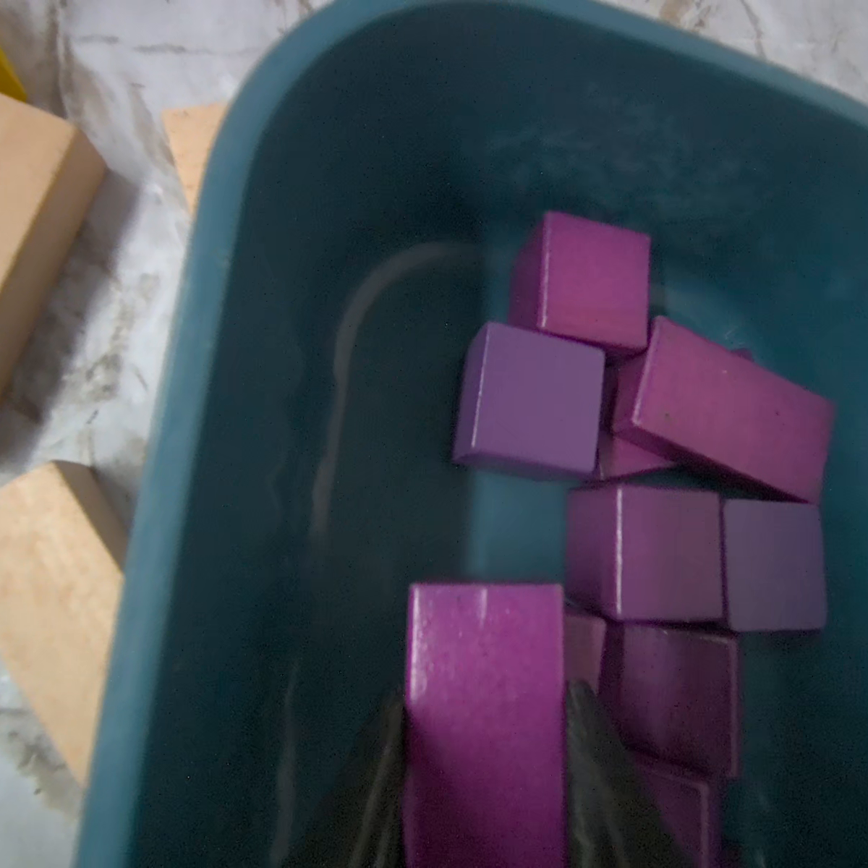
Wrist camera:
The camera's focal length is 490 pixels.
When packing items in order from the camera's right side to its left side, would the gripper be packed after the purple bar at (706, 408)?
yes

If you nudge a selection box from the small matte purple wooden cube at (484, 673) to the purple bar on this image using arrow keys, do you press right or left?
right

